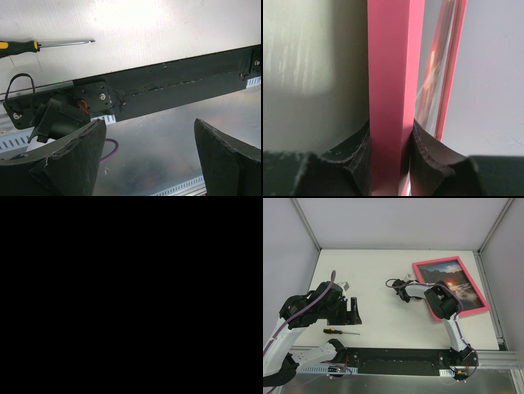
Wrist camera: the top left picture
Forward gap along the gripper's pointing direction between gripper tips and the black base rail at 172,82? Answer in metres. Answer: 0.241 metres more.
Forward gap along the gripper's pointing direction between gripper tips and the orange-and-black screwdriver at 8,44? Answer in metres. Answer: 0.172 metres more.
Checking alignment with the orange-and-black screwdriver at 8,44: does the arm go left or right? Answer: Left, that's it.
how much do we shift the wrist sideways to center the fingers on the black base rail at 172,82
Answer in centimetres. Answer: That's 5.2 centimetres right.
